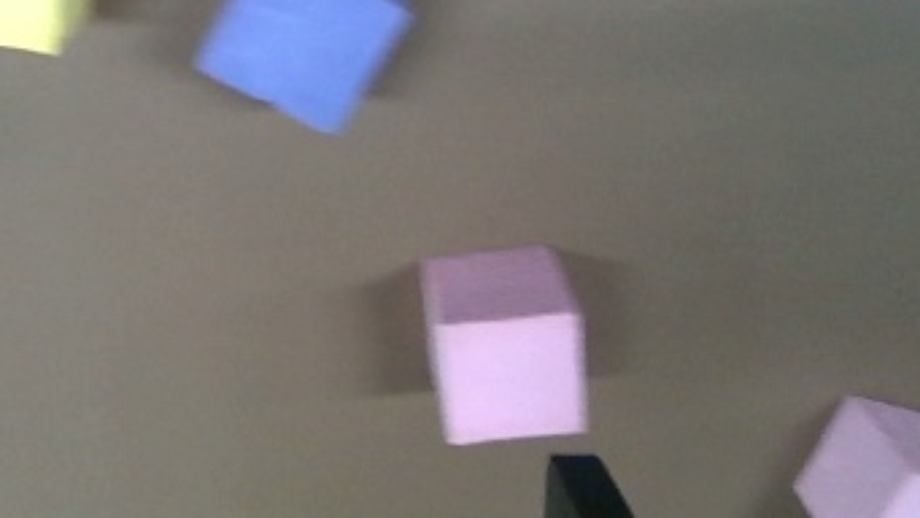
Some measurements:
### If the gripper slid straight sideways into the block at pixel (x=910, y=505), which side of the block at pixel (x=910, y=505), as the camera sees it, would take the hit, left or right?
Left

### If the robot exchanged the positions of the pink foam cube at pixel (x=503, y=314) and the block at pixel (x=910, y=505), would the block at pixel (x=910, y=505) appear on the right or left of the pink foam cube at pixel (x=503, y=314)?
Left

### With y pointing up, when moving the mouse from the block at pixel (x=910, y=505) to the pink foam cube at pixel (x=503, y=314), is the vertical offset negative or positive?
Positive

